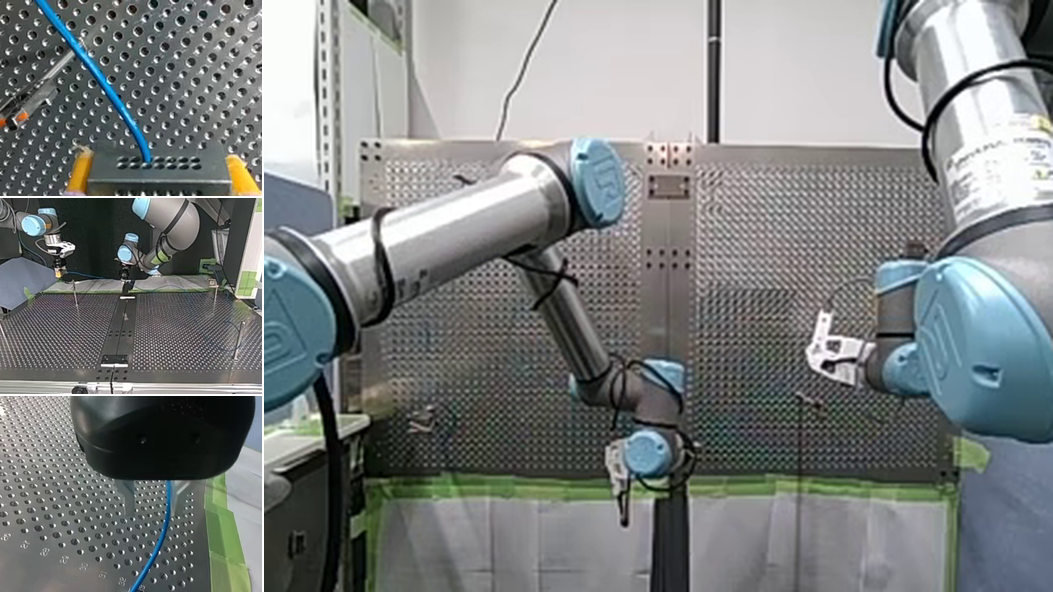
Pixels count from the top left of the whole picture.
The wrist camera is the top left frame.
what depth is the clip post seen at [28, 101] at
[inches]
Around 9.6 in
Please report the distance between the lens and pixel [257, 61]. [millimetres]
Around 355 mm
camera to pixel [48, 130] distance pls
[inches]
Around 16.9 in
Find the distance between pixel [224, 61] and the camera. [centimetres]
Around 36.1 cm
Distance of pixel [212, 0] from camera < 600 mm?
Yes
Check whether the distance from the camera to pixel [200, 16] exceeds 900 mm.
No
